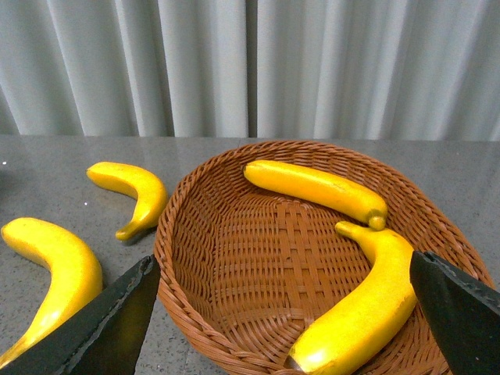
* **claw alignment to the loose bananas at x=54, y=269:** left by 176 mm, down by 121 mm
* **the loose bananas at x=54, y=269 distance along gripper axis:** 118 mm
